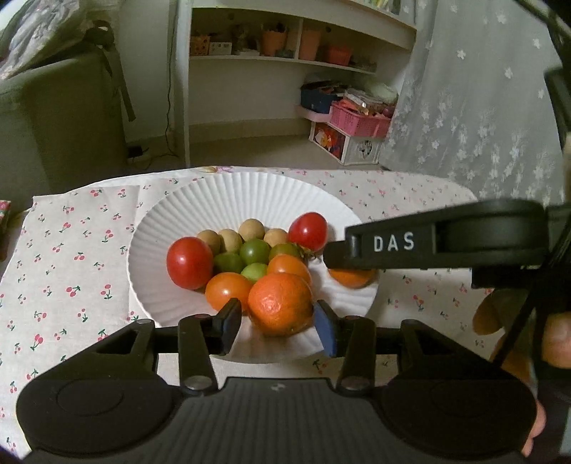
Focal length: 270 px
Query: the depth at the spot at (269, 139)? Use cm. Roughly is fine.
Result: 130 cm
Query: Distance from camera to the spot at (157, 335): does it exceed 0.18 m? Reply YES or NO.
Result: NO
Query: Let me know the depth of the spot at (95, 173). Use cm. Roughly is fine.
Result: 48 cm
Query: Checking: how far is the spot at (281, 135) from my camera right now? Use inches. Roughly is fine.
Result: 53 in
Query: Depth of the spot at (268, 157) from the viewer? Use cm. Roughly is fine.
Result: 116 cm
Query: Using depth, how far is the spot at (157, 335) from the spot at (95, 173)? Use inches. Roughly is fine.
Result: 22 in
